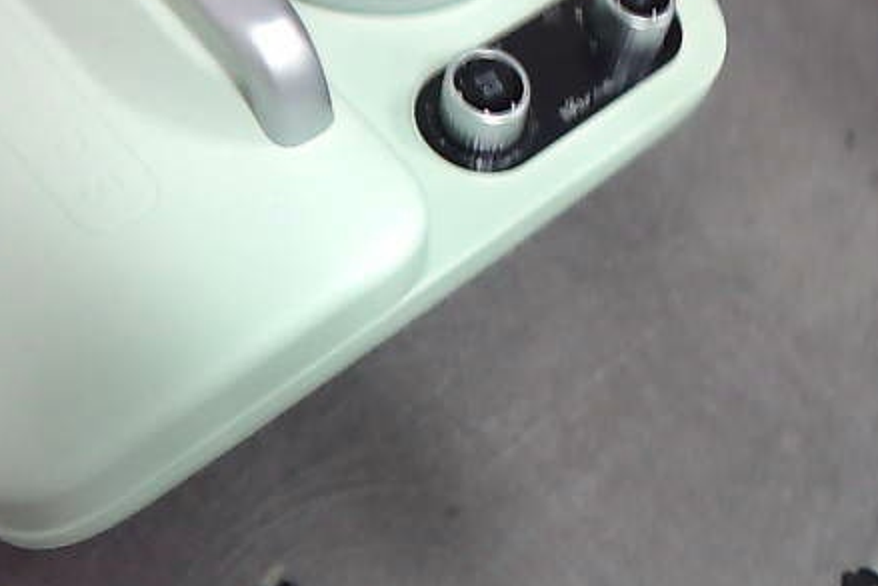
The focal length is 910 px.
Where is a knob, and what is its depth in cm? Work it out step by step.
Position in the image: (487, 83)
Edge pixels: (485, 49), (485, 153)
Size in pixels = 153 - 49 = 104 px
Physical size ≈ 4.0 cm
Distance from the camera = focal length * physical size / size in pixels = 910 * 4.0 / 104 = 35.0 cm
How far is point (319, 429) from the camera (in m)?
0.358
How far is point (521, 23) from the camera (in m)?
0.378
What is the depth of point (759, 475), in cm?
39.6
